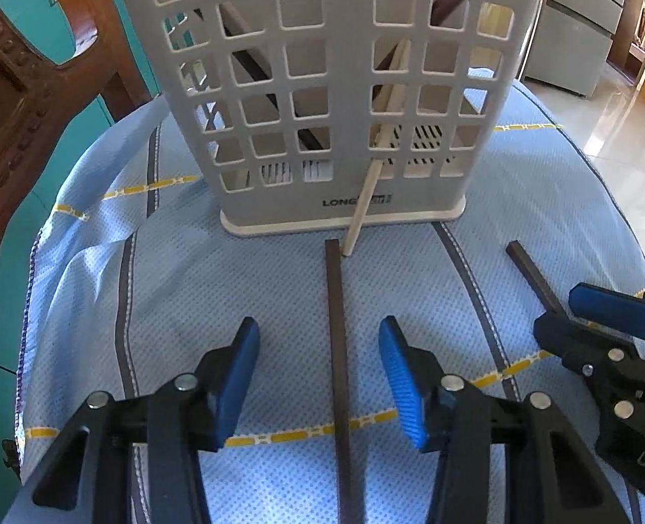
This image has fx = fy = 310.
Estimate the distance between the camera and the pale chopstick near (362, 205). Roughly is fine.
13 centimeters.

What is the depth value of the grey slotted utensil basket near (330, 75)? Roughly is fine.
8 centimeters.

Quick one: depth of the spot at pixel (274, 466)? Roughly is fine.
10 centimeters.

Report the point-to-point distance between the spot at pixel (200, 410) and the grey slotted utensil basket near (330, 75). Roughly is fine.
10 centimeters.

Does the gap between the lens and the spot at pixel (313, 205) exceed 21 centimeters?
No.

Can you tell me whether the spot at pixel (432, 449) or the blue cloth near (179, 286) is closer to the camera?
The spot at pixel (432, 449).

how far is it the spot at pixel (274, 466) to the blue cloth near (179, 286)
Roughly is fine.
9 centimeters.

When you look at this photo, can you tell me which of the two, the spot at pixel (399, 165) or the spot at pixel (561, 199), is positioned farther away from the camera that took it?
The spot at pixel (561, 199).

